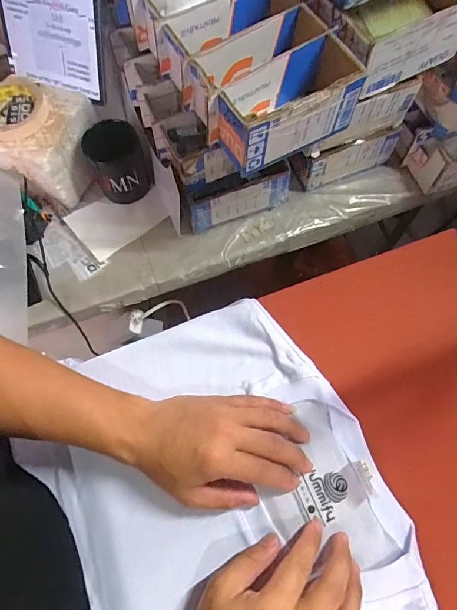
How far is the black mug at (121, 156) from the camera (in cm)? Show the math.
Edges: (99, 121), (139, 200)
Real size ≈ 13.5 cm
Apparent size = √((139 - 99)² + (200 - 121)²) = 89 px
Focal length ≈ 410 px
Distance = focal length × real size / apparent size = 410 × 13.5 / 89 = 62.2 cm
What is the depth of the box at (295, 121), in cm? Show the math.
Edges: (219, 139), (362, 67)
Real size ≈ 18.0 cm
Apparent size = √((362 - 219)² + (139 - 67)²) = 160 px
Distance = focal length × real size / apparent size = 410 × 18.0 / 160 = 46.1 cm
